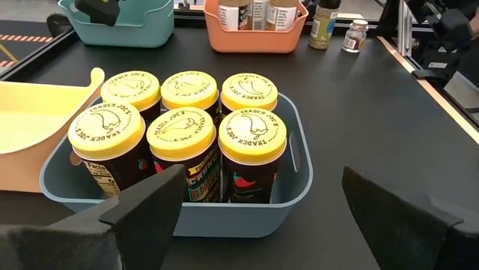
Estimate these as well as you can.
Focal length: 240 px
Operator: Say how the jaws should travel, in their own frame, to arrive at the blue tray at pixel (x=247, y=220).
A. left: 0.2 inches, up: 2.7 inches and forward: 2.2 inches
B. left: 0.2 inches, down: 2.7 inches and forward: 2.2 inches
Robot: B
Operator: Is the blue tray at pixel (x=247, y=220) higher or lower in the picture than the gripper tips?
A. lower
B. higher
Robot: A
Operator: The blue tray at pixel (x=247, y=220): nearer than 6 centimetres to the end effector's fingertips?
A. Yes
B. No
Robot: B
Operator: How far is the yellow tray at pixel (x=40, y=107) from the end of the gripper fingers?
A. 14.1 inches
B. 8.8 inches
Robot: A
